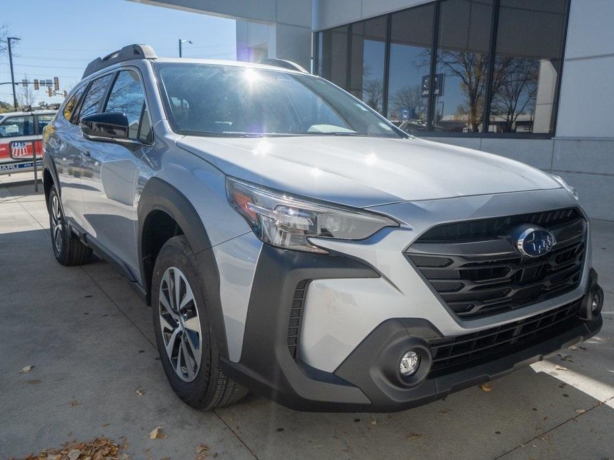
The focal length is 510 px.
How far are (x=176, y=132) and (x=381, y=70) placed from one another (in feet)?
31.0

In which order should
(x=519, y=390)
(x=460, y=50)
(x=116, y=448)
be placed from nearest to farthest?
1. (x=116, y=448)
2. (x=519, y=390)
3. (x=460, y=50)

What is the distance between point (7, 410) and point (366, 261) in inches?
79.2

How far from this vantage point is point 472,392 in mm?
2714

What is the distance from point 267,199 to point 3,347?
2393 mm

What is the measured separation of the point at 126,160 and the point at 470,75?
7.81 m

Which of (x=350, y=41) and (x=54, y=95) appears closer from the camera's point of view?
(x=350, y=41)

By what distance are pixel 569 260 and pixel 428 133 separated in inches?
323

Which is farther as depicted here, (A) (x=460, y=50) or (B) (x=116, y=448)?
(A) (x=460, y=50)

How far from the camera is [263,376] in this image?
196 cm

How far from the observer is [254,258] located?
1.94 metres

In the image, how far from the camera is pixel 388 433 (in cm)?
236

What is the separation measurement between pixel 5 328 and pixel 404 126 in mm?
3302

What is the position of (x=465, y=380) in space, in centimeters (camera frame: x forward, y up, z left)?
(195, -58, -61)

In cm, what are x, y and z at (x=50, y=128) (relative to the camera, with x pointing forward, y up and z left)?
(524, 102, 259)

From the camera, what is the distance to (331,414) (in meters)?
2.51

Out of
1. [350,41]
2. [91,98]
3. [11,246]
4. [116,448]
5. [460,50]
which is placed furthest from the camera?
[350,41]

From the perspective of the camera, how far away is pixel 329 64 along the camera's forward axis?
12.8m

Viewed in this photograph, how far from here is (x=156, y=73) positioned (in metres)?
3.16

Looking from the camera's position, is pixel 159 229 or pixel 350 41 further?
pixel 350 41

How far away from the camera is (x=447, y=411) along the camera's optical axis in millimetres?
2536

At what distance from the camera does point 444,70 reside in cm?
979

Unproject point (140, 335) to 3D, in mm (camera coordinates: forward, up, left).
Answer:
(3477, -712, 1118)
